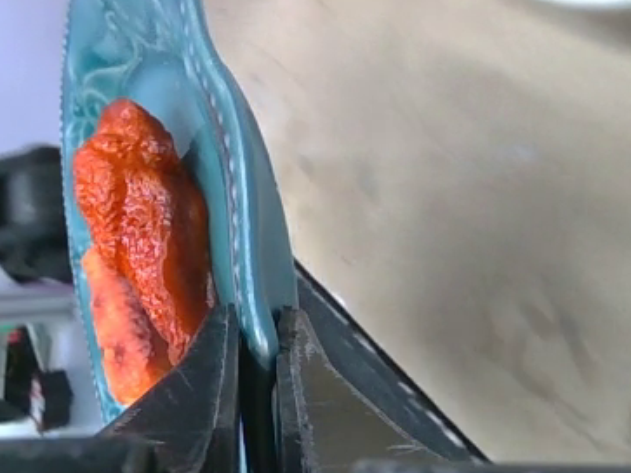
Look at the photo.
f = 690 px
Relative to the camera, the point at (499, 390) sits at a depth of 29 cm.
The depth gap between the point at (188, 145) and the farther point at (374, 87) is 18 cm.
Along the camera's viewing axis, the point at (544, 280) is 27 cm out.
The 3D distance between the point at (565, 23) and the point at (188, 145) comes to 16 cm.
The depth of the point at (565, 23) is 26 cm.
